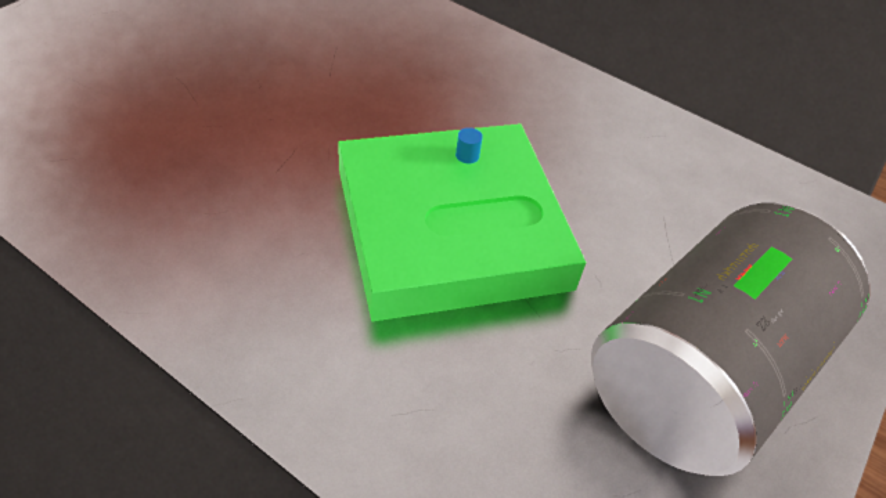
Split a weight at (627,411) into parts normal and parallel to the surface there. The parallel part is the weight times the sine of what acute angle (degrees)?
90
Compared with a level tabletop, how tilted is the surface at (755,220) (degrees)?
35
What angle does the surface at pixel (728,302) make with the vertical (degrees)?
83
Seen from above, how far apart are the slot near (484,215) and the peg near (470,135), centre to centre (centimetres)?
5
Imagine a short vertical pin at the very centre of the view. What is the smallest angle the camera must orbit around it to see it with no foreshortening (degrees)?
49
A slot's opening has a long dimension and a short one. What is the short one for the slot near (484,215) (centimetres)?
2
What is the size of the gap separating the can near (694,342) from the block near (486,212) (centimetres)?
4
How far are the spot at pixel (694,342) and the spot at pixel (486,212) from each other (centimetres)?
14
